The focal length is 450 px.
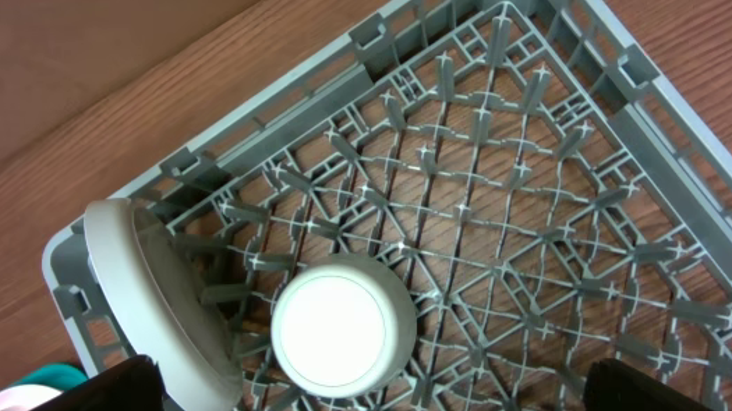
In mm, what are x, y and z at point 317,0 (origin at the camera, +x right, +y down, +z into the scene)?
(-52, -220, 490)

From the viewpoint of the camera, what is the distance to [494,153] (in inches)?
16.64

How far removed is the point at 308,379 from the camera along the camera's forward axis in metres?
0.335

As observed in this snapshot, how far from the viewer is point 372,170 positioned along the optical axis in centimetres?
44.1

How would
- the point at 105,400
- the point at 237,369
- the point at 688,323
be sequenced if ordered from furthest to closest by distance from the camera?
the point at 688,323
the point at 237,369
the point at 105,400

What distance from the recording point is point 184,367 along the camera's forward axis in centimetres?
25.9

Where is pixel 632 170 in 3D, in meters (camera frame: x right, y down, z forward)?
(0.234, -0.031, 0.391)

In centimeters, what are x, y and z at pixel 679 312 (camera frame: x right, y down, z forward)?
(25.8, 8.8, 36.2)

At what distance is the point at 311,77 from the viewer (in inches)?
14.74

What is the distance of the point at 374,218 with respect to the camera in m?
0.433

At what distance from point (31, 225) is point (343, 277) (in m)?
0.409

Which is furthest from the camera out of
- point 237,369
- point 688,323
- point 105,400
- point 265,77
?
point 265,77

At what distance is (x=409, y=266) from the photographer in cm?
42.0

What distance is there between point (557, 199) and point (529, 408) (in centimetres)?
18.4

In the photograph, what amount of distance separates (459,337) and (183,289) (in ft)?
0.777

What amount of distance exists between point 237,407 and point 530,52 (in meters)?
0.437

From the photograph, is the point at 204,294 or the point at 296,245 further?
the point at 296,245

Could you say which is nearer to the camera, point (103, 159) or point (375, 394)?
point (375, 394)

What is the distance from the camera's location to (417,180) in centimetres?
43.5

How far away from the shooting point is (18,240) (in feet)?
1.703

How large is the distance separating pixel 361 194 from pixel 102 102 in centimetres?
33.1

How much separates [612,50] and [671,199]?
0.139 meters

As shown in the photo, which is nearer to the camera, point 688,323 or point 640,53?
point 640,53
